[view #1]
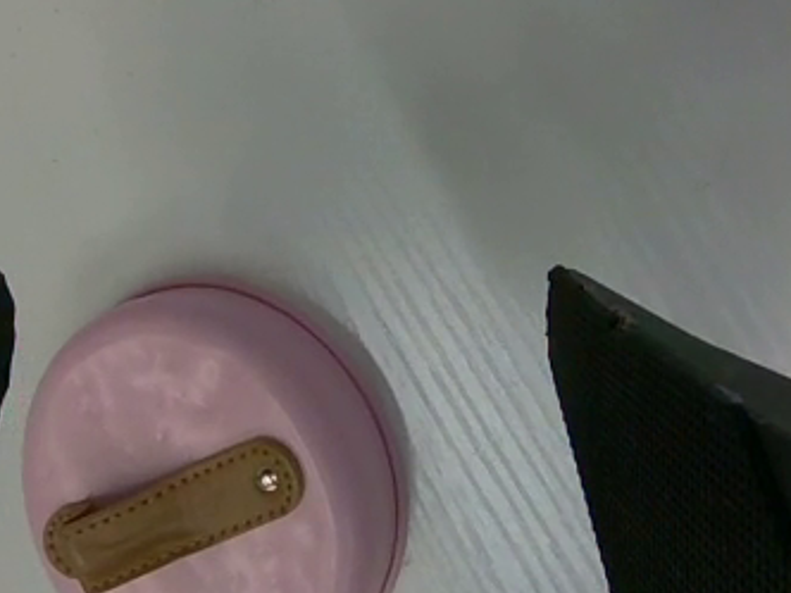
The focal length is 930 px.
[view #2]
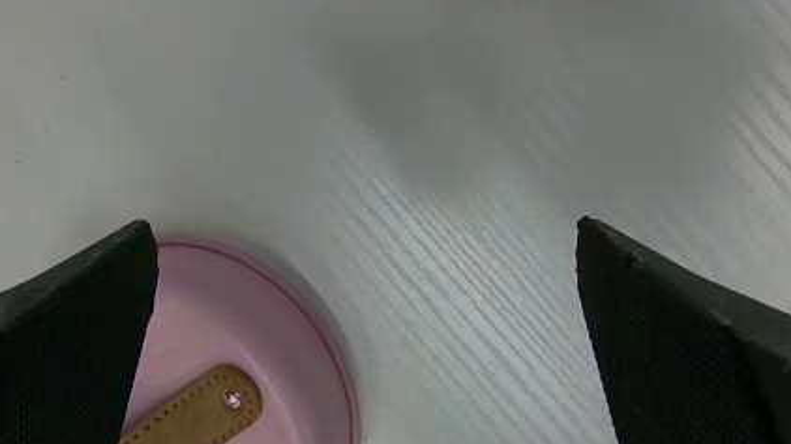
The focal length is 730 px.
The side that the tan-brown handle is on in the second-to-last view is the left.
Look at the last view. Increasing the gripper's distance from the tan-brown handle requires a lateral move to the right.
